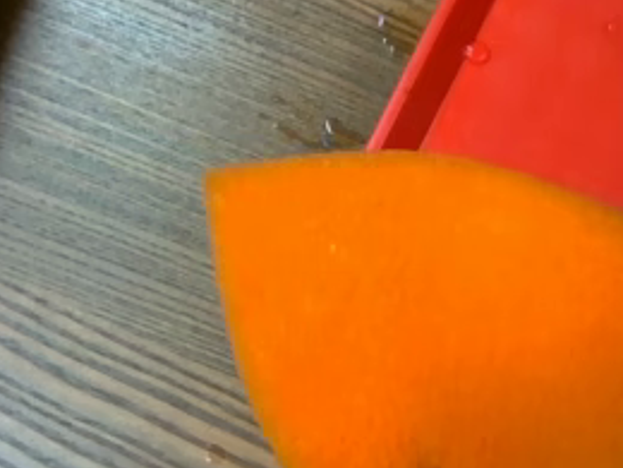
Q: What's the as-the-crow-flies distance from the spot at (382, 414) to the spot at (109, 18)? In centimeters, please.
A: 19.8 cm
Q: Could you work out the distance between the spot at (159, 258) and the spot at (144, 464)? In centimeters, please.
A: 6.4 cm
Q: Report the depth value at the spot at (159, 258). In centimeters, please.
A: 24.8 cm
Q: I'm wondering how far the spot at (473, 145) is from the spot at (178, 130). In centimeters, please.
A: 9.0 cm
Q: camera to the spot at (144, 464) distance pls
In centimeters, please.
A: 24.9 cm
